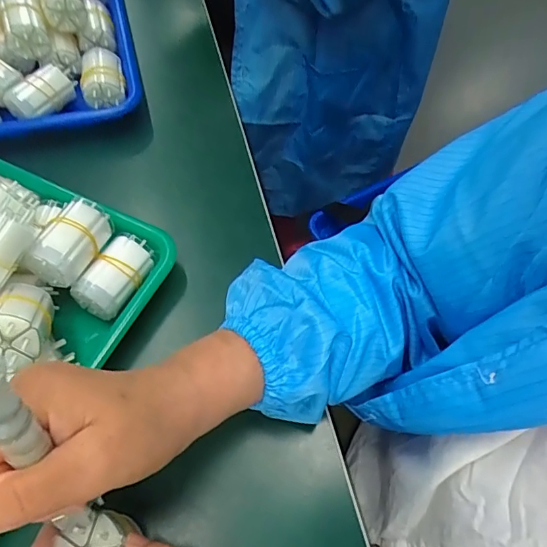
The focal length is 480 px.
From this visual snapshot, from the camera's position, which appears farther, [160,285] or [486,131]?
[160,285]

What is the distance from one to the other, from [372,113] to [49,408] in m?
0.753

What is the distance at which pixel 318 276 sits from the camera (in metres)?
0.320

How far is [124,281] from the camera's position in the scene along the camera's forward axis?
359 mm

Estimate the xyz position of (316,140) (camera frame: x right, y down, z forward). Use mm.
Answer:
(76, -233, 846)

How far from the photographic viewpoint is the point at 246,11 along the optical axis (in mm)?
727

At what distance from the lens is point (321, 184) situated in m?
0.943

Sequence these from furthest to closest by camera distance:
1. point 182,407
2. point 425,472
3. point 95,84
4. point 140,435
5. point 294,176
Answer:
point 294,176 → point 95,84 → point 425,472 → point 182,407 → point 140,435

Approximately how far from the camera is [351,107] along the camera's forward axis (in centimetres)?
80.5

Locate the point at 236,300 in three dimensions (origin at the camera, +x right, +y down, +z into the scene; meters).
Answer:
(-0.024, 0.018, 0.323)

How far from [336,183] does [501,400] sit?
77.4 cm

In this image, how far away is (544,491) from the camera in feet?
0.706

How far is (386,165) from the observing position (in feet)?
3.107

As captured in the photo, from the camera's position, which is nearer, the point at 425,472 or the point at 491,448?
the point at 491,448

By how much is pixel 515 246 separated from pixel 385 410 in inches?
5.37

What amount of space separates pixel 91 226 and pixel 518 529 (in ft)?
1.081

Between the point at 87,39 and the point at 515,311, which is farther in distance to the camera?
the point at 87,39

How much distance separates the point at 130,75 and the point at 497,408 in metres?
0.448

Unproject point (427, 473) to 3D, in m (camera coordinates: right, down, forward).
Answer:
(0.090, 0.118, 0.284)

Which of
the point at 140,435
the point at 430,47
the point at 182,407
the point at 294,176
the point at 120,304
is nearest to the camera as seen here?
the point at 140,435

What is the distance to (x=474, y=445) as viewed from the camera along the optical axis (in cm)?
24.8

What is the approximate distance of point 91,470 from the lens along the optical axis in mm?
207

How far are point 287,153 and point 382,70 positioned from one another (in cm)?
21.2
